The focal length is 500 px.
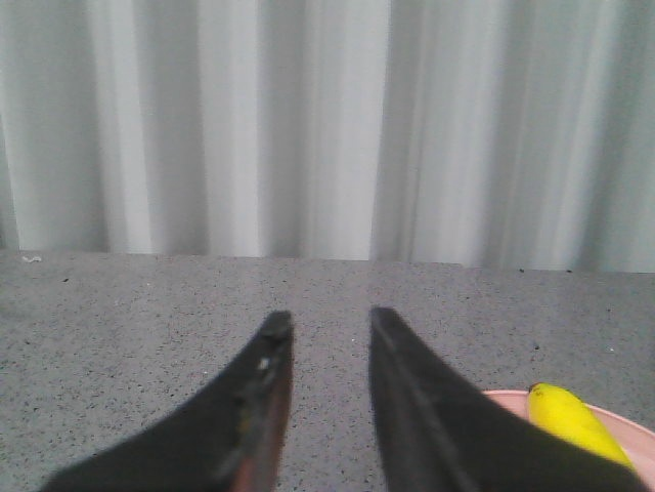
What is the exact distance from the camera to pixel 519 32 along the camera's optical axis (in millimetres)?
595

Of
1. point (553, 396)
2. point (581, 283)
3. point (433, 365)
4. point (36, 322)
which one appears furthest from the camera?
point (581, 283)

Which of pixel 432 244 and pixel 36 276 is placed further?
pixel 432 244

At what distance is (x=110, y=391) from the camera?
402 mm

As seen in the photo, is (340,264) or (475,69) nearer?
(475,69)

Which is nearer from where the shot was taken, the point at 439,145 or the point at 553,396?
the point at 553,396

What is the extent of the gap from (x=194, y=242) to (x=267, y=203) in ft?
0.392

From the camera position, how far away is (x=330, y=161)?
662mm

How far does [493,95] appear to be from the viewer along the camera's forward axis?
61.1 cm

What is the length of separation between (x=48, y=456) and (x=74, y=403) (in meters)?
0.055

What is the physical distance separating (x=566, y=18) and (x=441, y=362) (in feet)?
2.066

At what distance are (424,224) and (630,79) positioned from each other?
300mm

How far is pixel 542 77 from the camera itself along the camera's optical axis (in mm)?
622

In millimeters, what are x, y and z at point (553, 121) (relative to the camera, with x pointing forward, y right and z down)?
(637, 282, -130)

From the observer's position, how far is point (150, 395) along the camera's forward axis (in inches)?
15.72

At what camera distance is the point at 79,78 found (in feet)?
2.044

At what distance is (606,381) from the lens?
44.8 cm

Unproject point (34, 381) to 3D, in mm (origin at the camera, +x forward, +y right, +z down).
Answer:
(409, -236, 125)

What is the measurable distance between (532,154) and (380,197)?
203 mm

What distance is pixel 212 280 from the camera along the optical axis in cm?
60.1

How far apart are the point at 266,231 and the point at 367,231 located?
0.446 ft

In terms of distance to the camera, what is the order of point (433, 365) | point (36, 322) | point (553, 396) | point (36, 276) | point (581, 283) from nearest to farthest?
1. point (433, 365)
2. point (553, 396)
3. point (36, 322)
4. point (36, 276)
5. point (581, 283)

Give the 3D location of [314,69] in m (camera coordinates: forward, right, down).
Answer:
(0.628, -0.017, -0.194)
